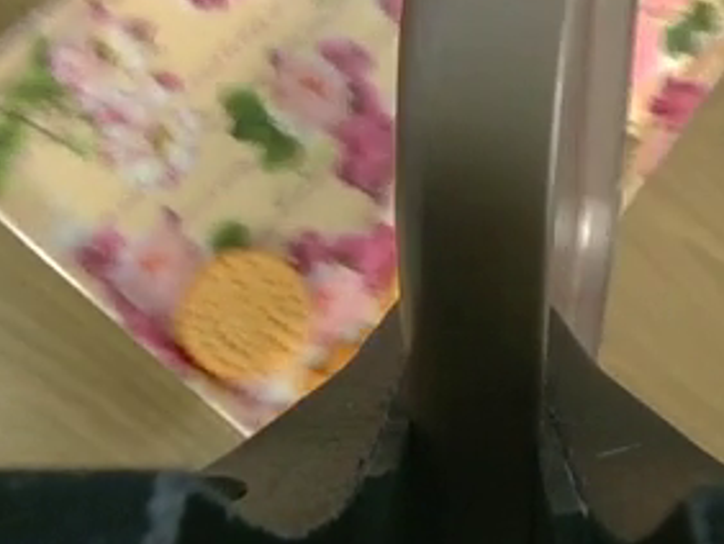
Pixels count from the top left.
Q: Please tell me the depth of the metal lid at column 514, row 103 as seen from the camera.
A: approximately 7.5cm
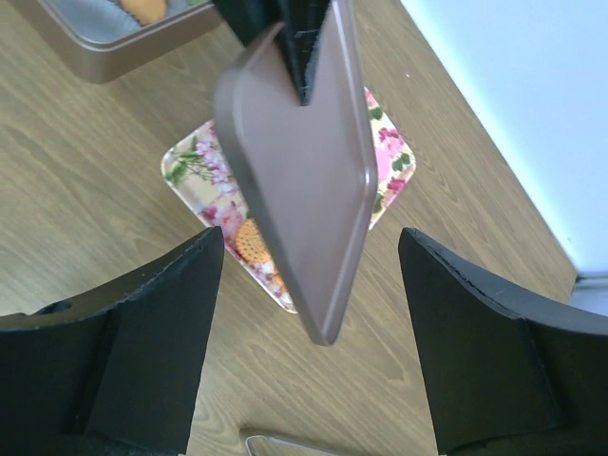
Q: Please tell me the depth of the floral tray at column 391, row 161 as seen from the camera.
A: approximately 51.5cm
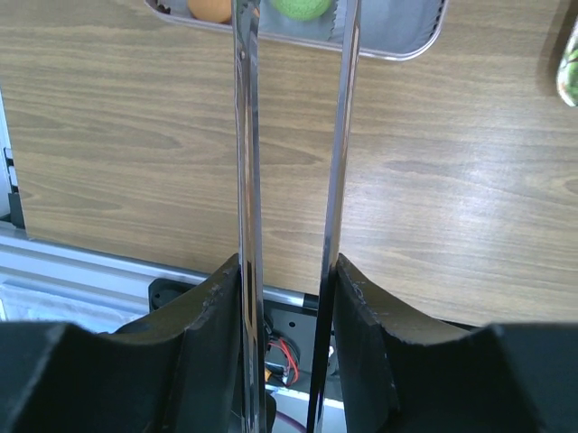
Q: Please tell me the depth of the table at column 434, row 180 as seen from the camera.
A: approximately 27.9cm
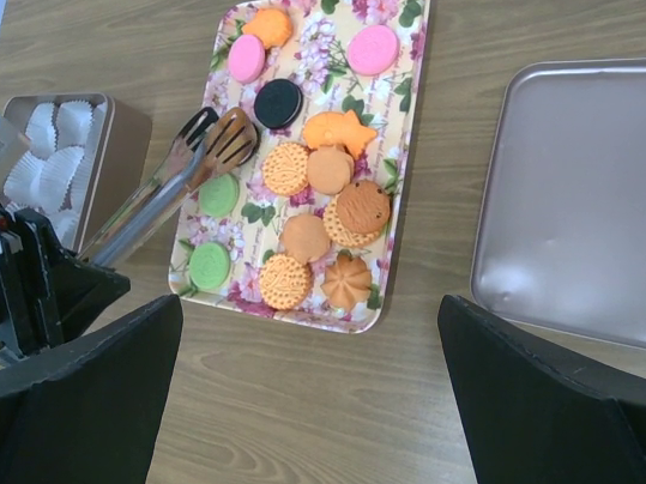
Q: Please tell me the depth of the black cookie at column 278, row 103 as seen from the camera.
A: approximately 42.5cm
